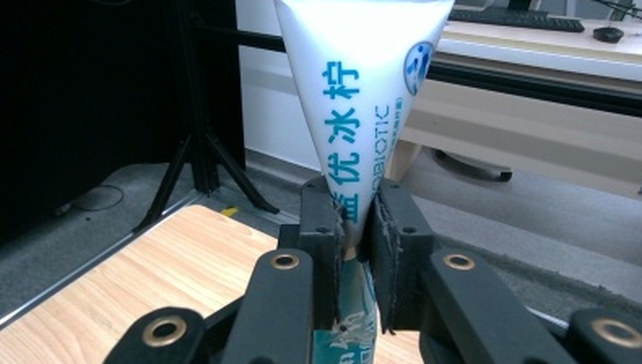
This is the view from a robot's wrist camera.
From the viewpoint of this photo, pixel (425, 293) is 2.9 inches away.
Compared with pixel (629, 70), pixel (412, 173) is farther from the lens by 35.9 inches.
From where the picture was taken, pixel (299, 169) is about 68.4 inches away.
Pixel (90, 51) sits 49.5 inches from the camera.
